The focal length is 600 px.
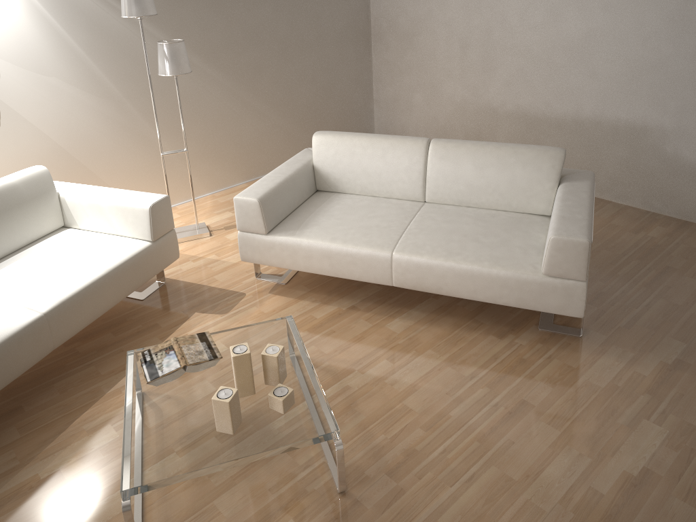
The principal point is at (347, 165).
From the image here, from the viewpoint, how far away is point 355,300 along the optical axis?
3.19 m

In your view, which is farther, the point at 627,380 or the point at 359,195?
the point at 359,195

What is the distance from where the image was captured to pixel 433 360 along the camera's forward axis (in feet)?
8.85

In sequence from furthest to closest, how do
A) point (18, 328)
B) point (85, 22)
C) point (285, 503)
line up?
point (85, 22) > point (18, 328) > point (285, 503)

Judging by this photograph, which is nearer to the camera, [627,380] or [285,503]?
[285,503]

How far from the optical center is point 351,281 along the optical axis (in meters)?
3.39

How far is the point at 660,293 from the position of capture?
3.12 metres

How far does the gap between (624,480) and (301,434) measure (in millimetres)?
1124

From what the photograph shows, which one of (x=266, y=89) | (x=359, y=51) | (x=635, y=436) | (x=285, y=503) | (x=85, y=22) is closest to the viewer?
(x=285, y=503)

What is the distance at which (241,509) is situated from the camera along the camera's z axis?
6.61 ft

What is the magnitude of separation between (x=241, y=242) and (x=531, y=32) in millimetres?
2646

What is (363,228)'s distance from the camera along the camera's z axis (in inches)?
123

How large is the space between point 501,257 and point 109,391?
1.85 metres

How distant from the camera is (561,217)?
107 inches

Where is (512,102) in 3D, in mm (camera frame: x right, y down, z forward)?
(1284, -491, 4656)

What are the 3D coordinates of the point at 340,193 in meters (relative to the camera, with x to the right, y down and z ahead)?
(-0.04, 0.17, 3.60)

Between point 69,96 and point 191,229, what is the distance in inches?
45.9

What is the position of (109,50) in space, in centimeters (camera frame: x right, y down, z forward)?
(-159, -77, 398)

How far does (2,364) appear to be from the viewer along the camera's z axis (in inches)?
92.4

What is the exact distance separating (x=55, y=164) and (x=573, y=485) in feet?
11.3

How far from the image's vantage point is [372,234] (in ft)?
9.98

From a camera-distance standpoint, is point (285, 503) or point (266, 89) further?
point (266, 89)

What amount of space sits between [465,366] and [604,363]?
61cm
